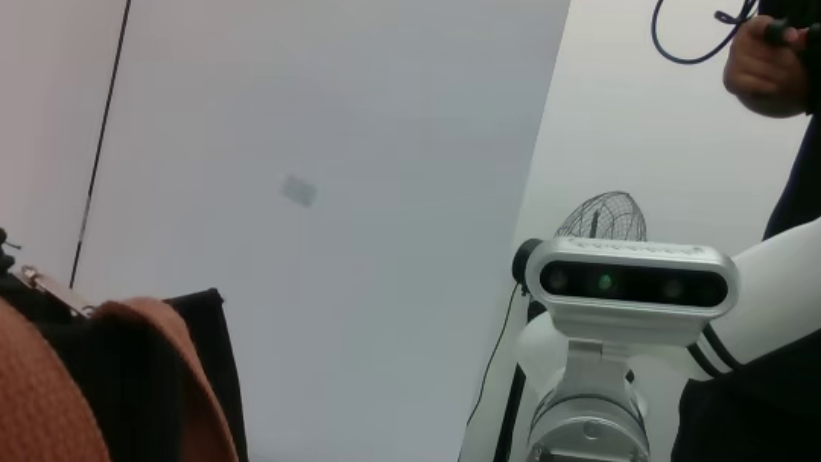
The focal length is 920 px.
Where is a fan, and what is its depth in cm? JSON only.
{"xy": [613, 215], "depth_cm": 244.7}
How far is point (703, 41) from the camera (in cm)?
213.1
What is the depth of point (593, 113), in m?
2.435
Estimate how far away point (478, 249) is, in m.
0.838
